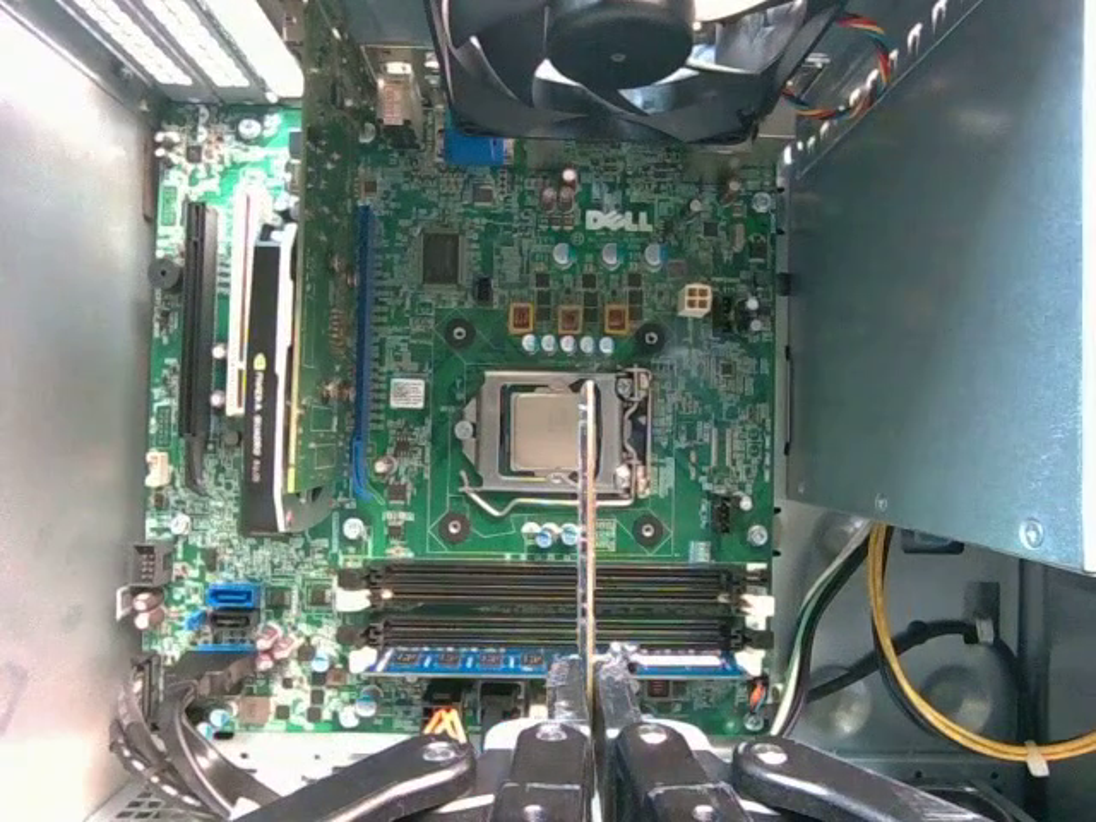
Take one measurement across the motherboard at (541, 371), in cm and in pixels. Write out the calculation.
Physical size ≈ 24.3 cm
Edges: (151, 365), (773, 375)
Size in the image = √((773 − 151)² + (375 − 365)²) = 622 px
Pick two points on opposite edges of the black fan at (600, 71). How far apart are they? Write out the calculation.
Physical size ≈ 9.5 cm
Edges: (442, 71), (792, 71)
Size in the image = 792 − 442 = 350 px
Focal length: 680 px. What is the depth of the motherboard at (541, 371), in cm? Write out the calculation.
Distance = focal length × physical size / size in the image = 680 × 24.3 / 622 = 26.6 cm
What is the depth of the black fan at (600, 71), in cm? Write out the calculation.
Distance = focal length × physical size / size in the image = 680 × 9.5 / 350 = 18.5 cm
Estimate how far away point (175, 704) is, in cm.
21.1
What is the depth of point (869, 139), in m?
0.21
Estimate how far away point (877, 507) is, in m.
0.20
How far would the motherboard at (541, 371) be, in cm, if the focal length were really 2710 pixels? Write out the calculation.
Distance = focal length × physical size / size in the image = 2710 × 24.3 / 622 = 105.9 cm
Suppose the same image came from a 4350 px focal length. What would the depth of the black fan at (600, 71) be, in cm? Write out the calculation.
Distance = focal length × physical size / size in the image = 4350 × 9.5 / 350 = 118.1 cm
